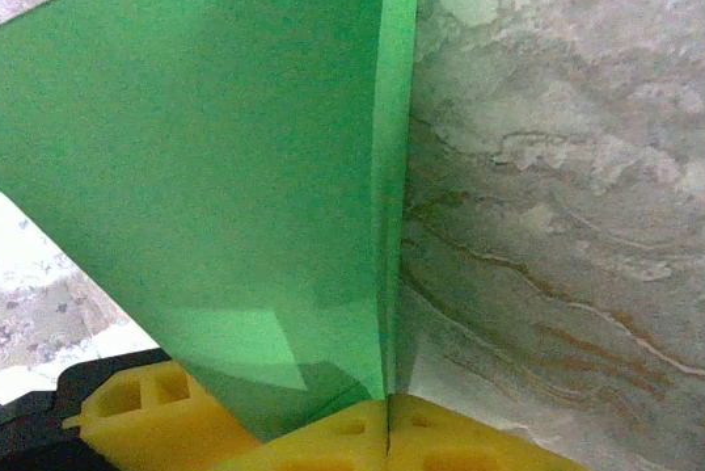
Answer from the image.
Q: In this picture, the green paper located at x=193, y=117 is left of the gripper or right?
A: left
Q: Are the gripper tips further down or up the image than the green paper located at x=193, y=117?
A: down
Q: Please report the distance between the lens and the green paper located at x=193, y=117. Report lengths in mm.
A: roughly 80 mm
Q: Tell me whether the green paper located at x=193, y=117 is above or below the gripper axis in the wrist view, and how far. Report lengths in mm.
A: up: 54 mm
